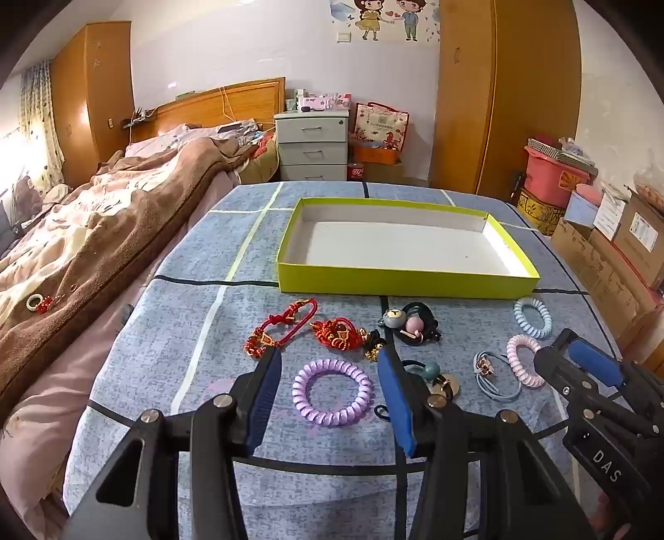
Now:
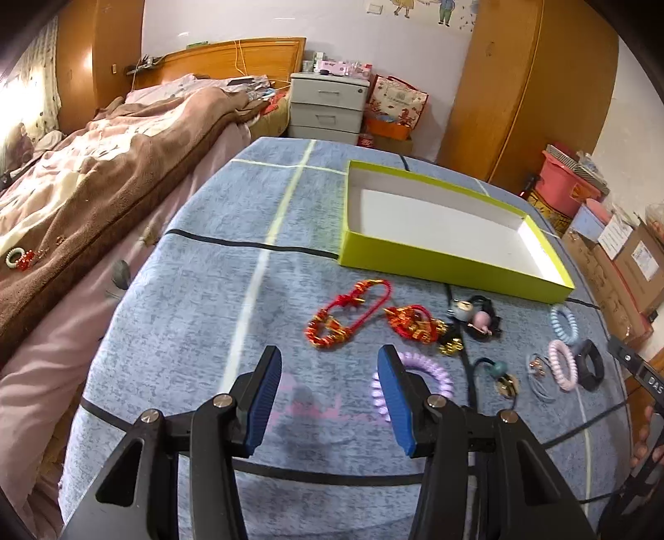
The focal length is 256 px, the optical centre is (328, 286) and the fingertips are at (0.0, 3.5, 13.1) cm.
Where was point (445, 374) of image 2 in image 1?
[364, 376]
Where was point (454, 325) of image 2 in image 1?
[383, 333]
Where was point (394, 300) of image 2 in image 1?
[325, 316]
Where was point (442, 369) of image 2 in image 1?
[362, 372]
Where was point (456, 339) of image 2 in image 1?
[379, 345]
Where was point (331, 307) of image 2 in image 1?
[266, 325]
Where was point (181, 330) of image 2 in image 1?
[159, 349]
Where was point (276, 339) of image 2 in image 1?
[224, 353]
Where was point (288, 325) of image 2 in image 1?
[234, 342]
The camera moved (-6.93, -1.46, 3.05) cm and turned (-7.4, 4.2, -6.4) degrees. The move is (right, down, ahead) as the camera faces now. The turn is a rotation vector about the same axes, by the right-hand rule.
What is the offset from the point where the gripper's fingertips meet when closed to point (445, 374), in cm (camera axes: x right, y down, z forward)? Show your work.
Same point in image 1: (364, 376)
Lens distortion: too large to triangulate
Estimated depth ≈ 14.6 cm
Right of the camera ≈ 7.6 cm
Down from the camera ≈ 5.7 cm
Offset = (right, down, depth) - fingertips = (7.6, 5.7, 14.6) - (0.0, 3.5, 13.1) = (7.6, 2.2, 1.5) cm
If I closed now, would that point be between the fingertips? no
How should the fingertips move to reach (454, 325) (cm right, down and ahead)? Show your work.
Same point in image 1: (383, 333)
Lens distortion: too large to triangulate
Estimated depth ≈ 16.7 cm
Right of the camera ≈ 9.1 cm
Down from the camera ≈ 2.9 cm
Offset = (right, down, depth) - fingertips = (9.1, 2.9, 16.7) - (0.0, 3.5, 13.1) = (9.1, -0.6, 3.6) cm
If I closed now, would that point be between the fingertips? no
